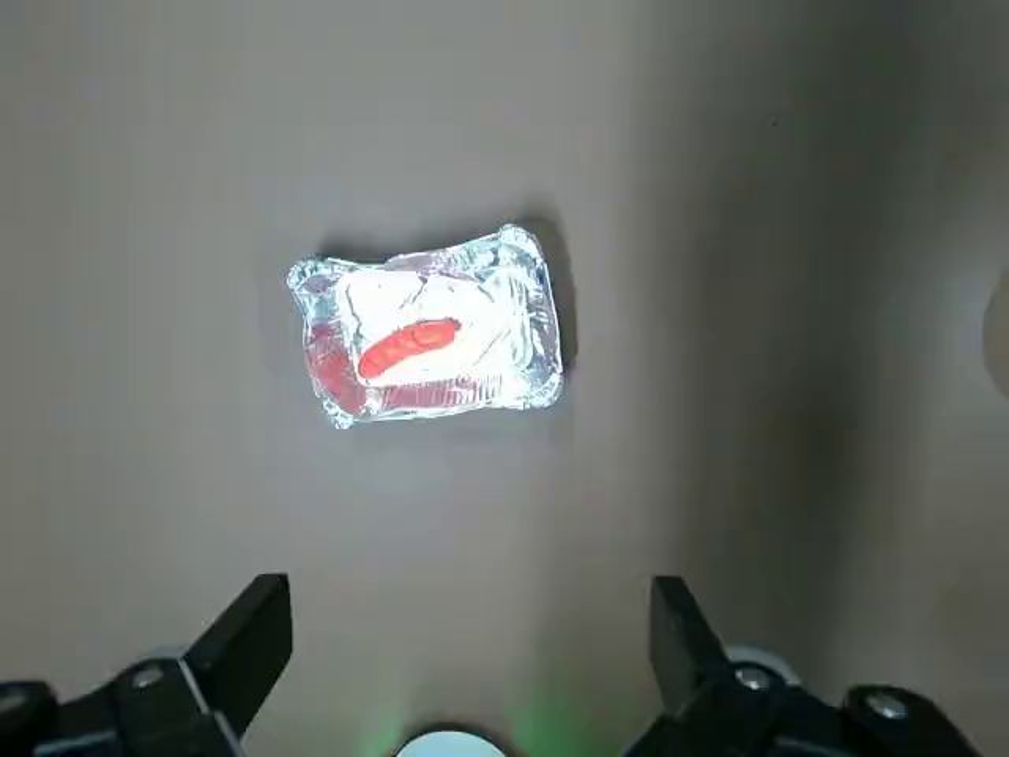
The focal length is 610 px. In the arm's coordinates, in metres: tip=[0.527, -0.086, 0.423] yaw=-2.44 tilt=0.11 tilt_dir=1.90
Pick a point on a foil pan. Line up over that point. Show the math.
Foil pan: at (439, 331)
Spot straight below the gripper: (523, 339)
Gap right in the picture ≈ -0.078 m
Gap up in the picture ≈ 0.007 m
Picture right, in the arm's axes = (cos(yaw), sin(yaw)) = (cos(-2.44), sin(-2.44)) = (-0.764, -0.645)
Picture up, in the arm's axes = (-sin(yaw), cos(yaw)) = (0.645, -0.764)
Move = gap right × picture right + gap up × picture up = -0.078 × (-0.764, -0.645) + 0.007 × (0.645, -0.764) = (0.064, 0.045) m
New position = tip + move = (0.527, -0.086) + (0.064, 0.045) = (0.591, -0.041) m
Length of the move = √(0.064² + 0.045²) = 0.078 m
Lined up before moving (within 0.02 m)? 0.078 ≥ 0.02, so no
